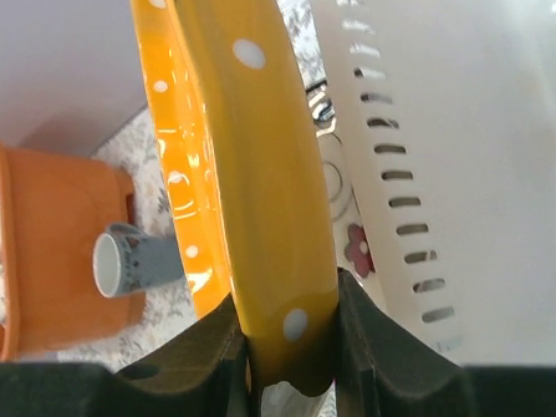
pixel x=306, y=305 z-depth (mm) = 104
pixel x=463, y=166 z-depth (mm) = 246
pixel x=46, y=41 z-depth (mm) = 505
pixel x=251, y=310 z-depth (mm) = 97
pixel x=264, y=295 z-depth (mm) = 99
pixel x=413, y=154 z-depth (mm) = 221
